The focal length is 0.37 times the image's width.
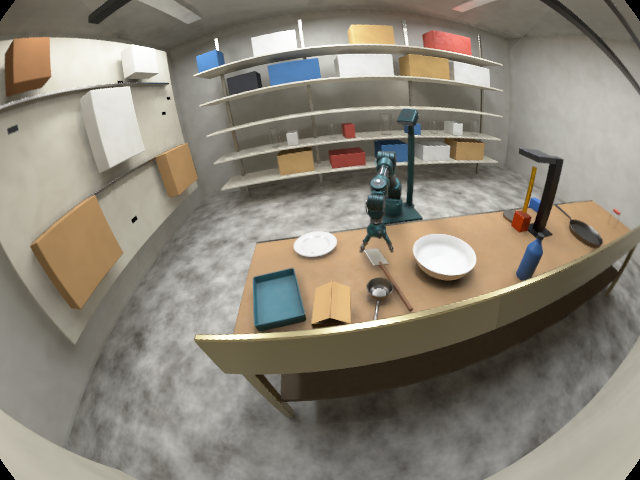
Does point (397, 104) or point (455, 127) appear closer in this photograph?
point (455, 127)

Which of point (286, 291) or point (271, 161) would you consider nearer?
point (286, 291)

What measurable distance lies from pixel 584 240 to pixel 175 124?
17.239 feet

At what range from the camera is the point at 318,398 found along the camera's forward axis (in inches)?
41.73

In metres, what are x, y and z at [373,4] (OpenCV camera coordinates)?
(1.016, -4.471, 2.734)

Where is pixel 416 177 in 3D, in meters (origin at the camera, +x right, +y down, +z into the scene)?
(2.019, -1.307, 4.489)

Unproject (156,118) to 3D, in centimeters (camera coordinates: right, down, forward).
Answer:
(-239.6, -178.1, 251.1)

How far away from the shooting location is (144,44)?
2.267m

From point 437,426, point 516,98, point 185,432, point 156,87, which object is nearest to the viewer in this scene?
point 437,426

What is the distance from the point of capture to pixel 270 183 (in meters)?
5.077

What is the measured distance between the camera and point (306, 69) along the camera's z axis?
9.675 feet

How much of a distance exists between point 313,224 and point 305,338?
9.086 ft

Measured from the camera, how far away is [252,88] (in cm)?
307.5

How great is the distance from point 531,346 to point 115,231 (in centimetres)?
413.6

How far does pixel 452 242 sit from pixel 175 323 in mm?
2561

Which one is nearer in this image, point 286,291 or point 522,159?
point 286,291

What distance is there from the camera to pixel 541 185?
3.722m

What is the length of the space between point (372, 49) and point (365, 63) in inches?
17.21

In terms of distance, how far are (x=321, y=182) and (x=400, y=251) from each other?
3.486 meters

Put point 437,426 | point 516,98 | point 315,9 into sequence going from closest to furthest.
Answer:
1. point 437,426
2. point 315,9
3. point 516,98

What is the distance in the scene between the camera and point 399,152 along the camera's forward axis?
12.381ft

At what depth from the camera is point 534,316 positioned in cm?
113.7

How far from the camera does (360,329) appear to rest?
24.06 inches
